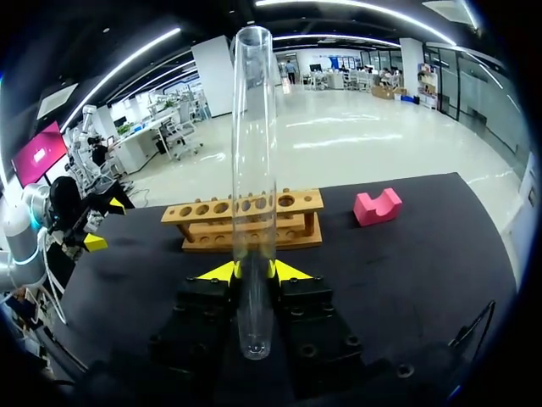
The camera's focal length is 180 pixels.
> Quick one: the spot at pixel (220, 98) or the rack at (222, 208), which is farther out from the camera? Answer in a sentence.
Ranking the rack at (222, 208) and the spot at pixel (220, 98) by depth, the farther comes out as the spot at pixel (220, 98).
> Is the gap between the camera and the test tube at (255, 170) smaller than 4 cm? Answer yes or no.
no
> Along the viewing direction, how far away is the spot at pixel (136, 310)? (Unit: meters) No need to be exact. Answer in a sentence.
The z-distance from the camera to the spot at pixel (136, 310) is 0.21 m.
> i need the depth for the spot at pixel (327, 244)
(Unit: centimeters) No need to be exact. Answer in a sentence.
The spot at pixel (327, 244) is at a depth of 26 cm.
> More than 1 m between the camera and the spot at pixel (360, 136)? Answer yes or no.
yes
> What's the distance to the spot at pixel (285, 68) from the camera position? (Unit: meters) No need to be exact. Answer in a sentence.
The spot at pixel (285, 68) is at a depth of 5.28 m.
